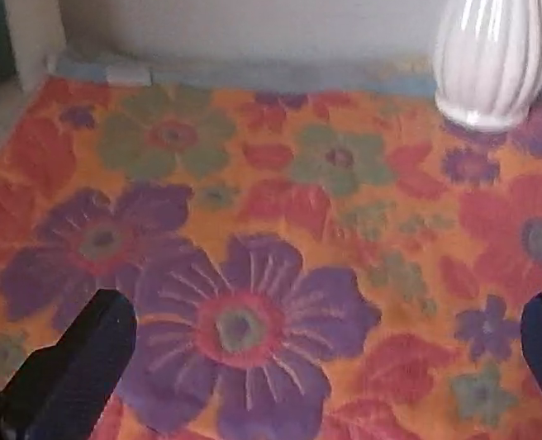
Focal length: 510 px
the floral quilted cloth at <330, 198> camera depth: 10.9 in
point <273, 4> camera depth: 15.9 in
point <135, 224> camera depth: 10.5 in
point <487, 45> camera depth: 11.2 in
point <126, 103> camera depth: 13.7 in
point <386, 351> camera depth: 7.9 in
